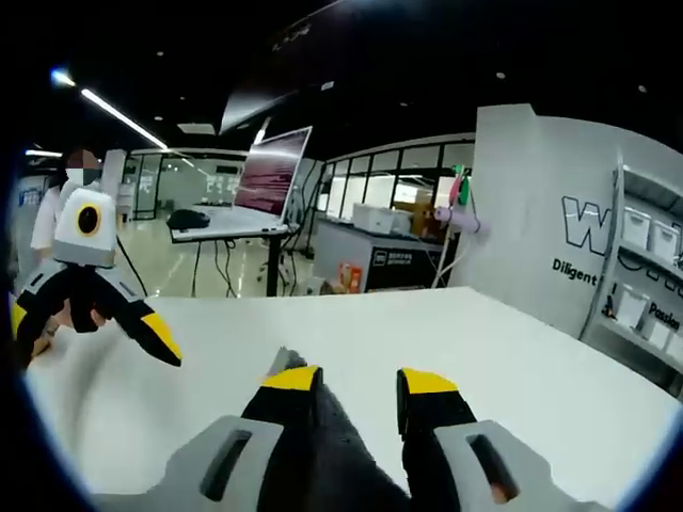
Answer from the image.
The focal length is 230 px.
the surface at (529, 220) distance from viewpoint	68.9 inches.
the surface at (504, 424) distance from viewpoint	7.2 inches.
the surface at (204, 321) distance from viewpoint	11.7 inches.
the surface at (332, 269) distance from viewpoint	98.8 inches.
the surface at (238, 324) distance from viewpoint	12.6 inches.
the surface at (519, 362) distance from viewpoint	12.8 inches.
